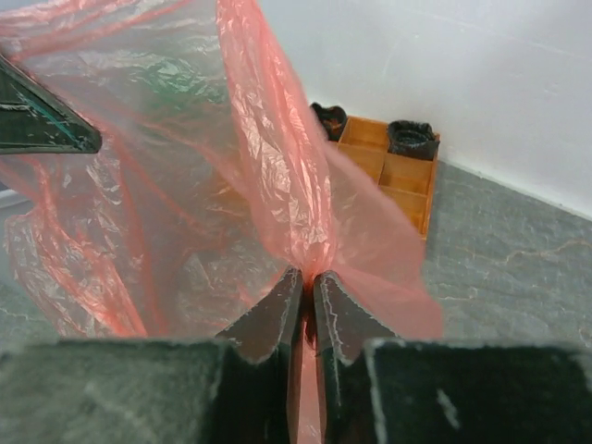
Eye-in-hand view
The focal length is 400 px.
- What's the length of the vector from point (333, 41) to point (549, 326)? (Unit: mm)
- About 601 millimeters, straight-line.
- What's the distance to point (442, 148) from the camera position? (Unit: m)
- 0.758 meters, roughly.
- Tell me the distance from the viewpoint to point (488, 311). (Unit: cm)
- Close to 54.7 centimeters.
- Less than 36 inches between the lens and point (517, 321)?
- Yes
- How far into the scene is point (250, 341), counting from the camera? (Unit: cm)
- 7.6 centimeters from the camera.
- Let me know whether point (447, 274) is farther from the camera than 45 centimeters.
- Yes
